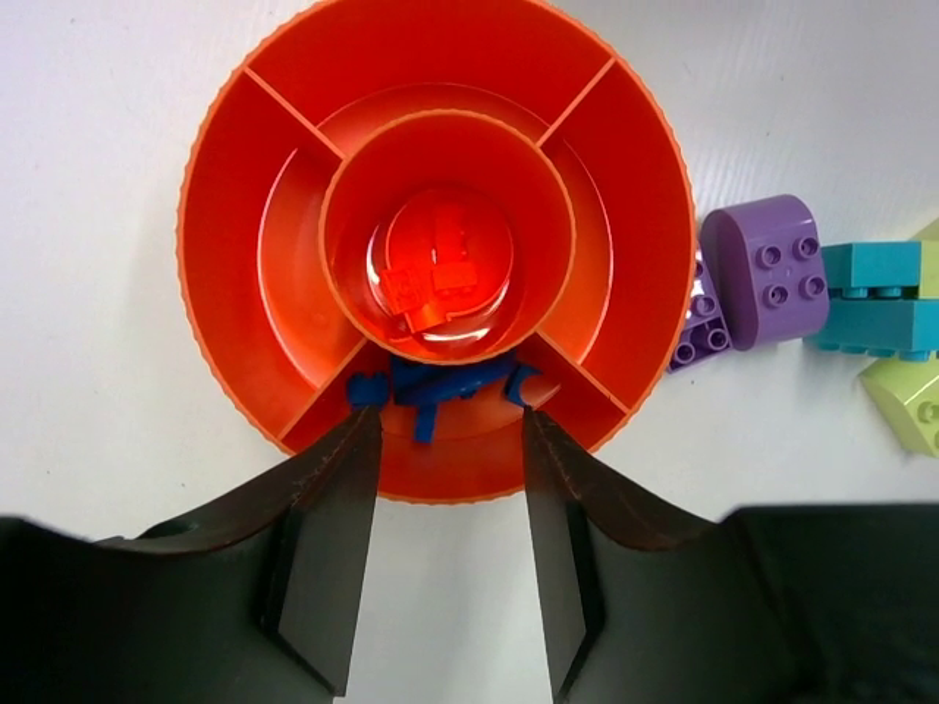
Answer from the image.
(1) Which side of the purple bricks, left or right from the camera's view, can a gripper come in from sideways with no risk of bumping the orange brick at pixel (x=440, y=280)?
Solution: right
(2) Pick the item nearer the photo's right edge: the purple bricks or the orange brick at pixel (x=440, y=280)?
Solution: the purple bricks
(3) Sweeping your gaze down the frame from its upper edge, which would you notice first, the yellow-green brick at pixel (x=917, y=402) or the purple bricks?
Solution: the purple bricks
